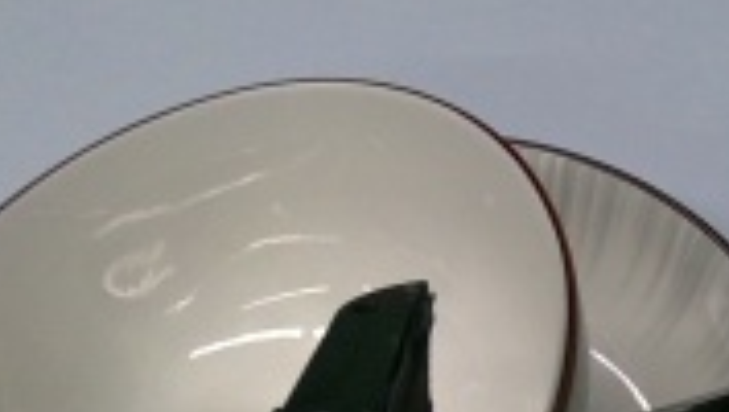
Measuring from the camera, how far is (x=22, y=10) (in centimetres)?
38.9

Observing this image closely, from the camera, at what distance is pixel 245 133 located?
17.1 cm

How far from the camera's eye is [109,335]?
169 millimetres

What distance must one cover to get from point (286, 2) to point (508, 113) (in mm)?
111

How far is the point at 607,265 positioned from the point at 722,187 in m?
0.05

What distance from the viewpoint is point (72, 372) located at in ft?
0.55

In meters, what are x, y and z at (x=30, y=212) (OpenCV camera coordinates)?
(-0.057, 0.002, 0.168)

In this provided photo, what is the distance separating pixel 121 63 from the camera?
33.8cm

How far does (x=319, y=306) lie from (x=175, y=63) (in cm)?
17.7

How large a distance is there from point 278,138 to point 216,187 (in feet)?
0.05

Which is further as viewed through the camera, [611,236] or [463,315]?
[611,236]

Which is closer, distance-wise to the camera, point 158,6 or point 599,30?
point 599,30

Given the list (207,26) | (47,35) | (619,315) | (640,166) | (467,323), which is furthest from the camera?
(47,35)

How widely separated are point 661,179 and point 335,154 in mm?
99

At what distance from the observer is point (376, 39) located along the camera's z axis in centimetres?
30.1

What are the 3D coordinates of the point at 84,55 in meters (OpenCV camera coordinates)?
(-0.099, -0.053, 0.350)

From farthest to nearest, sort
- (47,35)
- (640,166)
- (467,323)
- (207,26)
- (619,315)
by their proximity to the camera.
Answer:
(47,35), (207,26), (640,166), (619,315), (467,323)

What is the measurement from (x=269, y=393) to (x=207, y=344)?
1.5 centimetres

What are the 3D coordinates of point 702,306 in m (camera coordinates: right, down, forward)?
(0.066, 0.020, 0.167)

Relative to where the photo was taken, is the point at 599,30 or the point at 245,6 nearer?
the point at 599,30

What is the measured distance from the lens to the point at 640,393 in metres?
0.17

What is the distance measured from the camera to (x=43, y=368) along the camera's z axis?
163mm

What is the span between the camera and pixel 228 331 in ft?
0.57
